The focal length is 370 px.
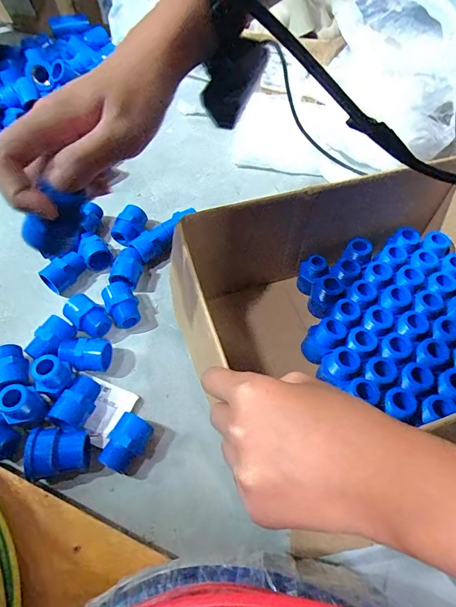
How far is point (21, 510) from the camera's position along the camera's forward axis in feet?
0.93

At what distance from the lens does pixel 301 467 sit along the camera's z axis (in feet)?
0.56

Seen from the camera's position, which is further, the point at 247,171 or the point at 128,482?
the point at 247,171

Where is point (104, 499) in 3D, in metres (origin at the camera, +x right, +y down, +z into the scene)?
(-0.101, 0.161, 0.303)

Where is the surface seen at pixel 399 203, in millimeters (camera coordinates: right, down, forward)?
(182, -106, 390)

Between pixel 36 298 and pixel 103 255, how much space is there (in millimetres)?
88

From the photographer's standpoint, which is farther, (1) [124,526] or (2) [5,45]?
(2) [5,45]

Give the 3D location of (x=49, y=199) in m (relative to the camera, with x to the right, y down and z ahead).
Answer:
(-0.100, -0.058, 0.205)

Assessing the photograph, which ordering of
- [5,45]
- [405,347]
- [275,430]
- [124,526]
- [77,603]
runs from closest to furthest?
[275,430], [77,603], [124,526], [405,347], [5,45]

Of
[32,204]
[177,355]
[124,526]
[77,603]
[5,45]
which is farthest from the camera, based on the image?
[5,45]

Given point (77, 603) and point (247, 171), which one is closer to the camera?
point (77, 603)

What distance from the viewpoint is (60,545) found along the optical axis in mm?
273

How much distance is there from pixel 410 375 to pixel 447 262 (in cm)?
14.6

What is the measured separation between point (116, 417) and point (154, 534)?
0.336ft

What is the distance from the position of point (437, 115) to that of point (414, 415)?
0.48m

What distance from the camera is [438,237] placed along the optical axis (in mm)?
402

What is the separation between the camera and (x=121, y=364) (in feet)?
1.23

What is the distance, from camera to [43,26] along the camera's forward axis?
2.232 feet

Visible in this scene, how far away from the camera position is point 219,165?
0.55m

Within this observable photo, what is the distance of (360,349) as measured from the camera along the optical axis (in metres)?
0.34

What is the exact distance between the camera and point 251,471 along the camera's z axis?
0.562 feet

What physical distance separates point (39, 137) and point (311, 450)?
0.21 metres

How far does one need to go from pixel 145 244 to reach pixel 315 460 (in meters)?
0.32
